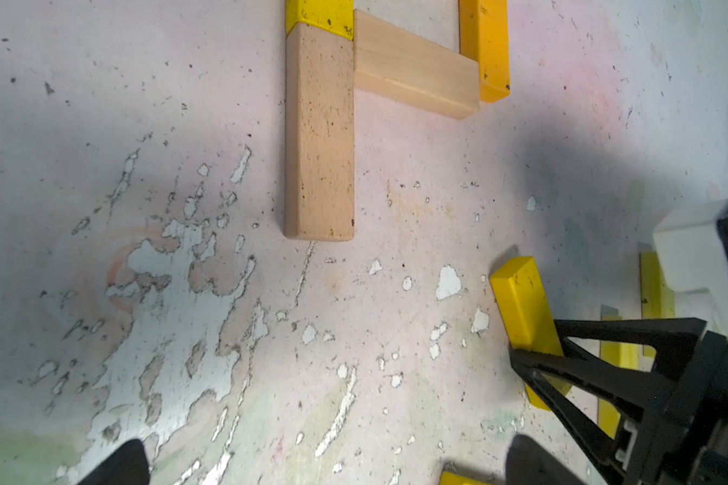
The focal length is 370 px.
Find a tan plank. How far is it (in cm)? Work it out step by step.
Location: (318, 108)
Edges: (319, 240), (321, 28)
Span in the image = sqrt((321 - 319)^2 + (240 - 28)^2) = 212 px
Actual span: about 9.0 cm
Distance from the camera = focal length * actual span / span in the image = 370 * 9.0 / 212 = 15.7 cm
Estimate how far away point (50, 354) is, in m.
0.120
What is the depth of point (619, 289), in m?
0.315
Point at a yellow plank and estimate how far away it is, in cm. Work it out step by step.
Location: (518, 287)
Edges: (502, 317), (548, 304)
Span in the image = sqrt((548 - 502)^2 + (317 - 304)^2) = 48 px
Actual span: about 3.1 cm
Distance from the camera = focal length * actual span / span in the image = 370 * 3.1 / 48 = 23.9 cm
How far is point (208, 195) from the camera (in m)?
0.148
